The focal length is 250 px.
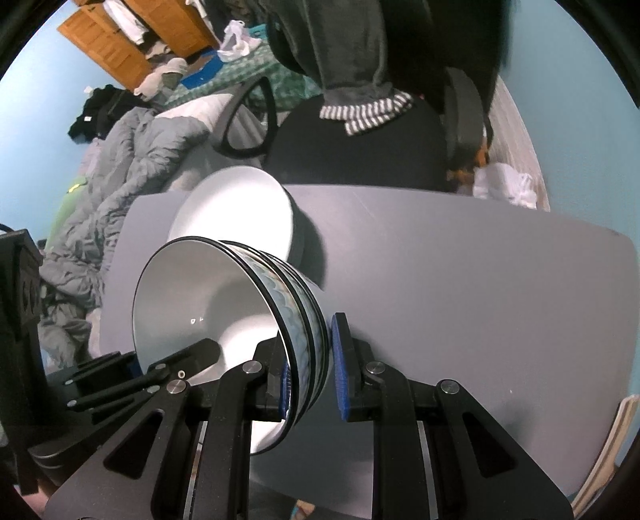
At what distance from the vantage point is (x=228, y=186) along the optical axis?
0.272 m

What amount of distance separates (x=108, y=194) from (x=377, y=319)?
1.177 m

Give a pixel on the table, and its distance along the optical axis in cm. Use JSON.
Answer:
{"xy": [459, 280], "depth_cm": 20.2}

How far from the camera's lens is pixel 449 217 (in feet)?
0.717

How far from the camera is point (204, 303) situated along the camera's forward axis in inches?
5.57

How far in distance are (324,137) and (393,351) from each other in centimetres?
53.6

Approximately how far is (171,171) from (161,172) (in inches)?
1.66

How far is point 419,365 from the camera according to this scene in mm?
195

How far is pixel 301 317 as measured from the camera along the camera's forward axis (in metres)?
0.097

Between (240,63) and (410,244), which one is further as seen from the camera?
(240,63)

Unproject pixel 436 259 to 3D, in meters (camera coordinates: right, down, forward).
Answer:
(0.120, 0.000, 0.214)

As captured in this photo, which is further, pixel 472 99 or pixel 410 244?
pixel 472 99

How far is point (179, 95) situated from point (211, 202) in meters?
1.588

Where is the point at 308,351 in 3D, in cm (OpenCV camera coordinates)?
(-0.1, 3.6, 9.3)

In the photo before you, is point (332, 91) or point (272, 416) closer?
point (272, 416)

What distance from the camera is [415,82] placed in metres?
0.491

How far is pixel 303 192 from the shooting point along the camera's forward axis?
0.922ft

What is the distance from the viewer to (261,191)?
258mm
